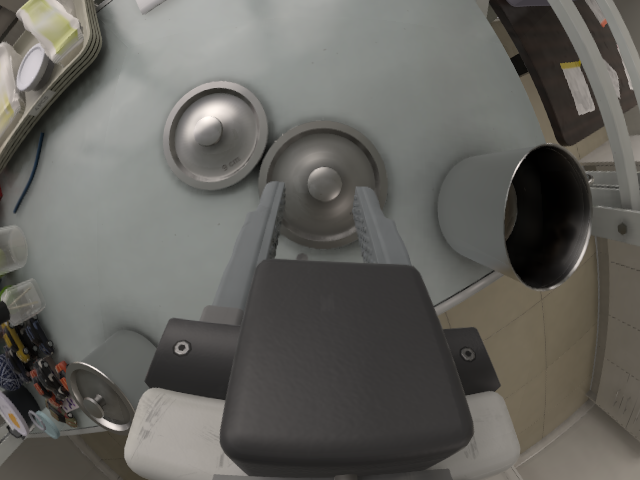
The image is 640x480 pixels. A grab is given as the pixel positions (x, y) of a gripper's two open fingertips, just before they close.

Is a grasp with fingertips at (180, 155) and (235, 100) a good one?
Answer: Yes

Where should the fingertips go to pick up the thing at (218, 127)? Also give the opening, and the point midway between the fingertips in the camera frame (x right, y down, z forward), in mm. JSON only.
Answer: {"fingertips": [[198, 158], [227, 110]], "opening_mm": 46, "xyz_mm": [-88, -87, 210]}

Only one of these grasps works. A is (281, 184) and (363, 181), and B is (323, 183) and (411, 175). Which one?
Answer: A

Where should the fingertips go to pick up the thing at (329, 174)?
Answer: [[310, 157], [335, 211]]

